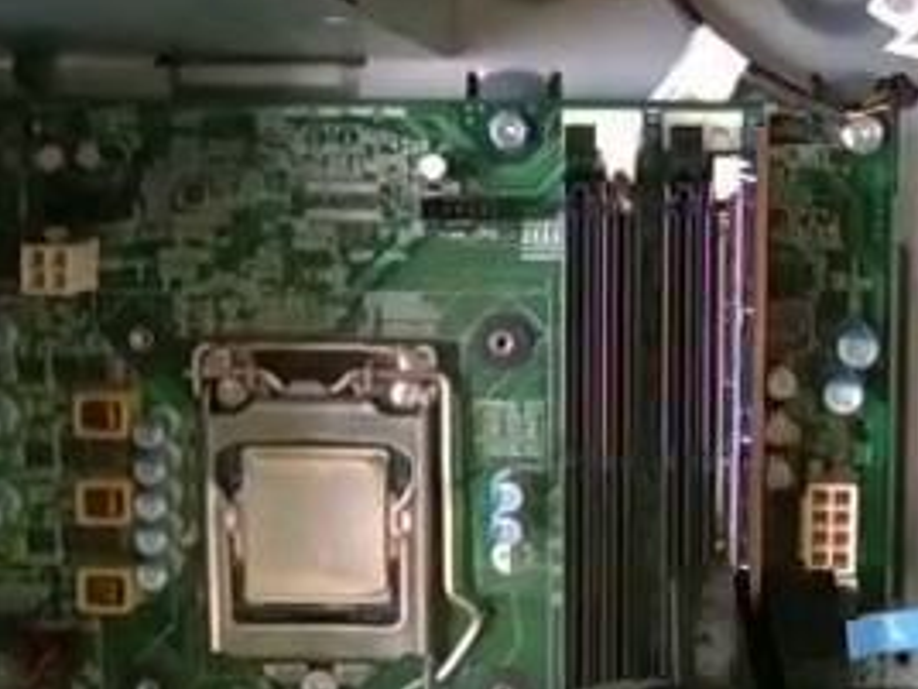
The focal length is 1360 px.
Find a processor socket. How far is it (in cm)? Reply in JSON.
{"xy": [330, 440], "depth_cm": 27.8}
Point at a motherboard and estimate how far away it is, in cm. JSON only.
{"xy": [172, 443], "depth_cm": 28.0}
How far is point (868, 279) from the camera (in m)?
0.280
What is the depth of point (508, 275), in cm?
28.0
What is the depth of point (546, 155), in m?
0.279
